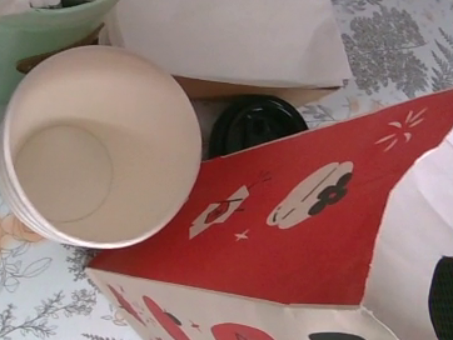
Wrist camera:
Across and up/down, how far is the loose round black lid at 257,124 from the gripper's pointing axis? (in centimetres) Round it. right by 6 centimetres; down by 12 centimetres
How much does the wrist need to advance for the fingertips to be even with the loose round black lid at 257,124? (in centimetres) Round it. approximately 28 centimetres
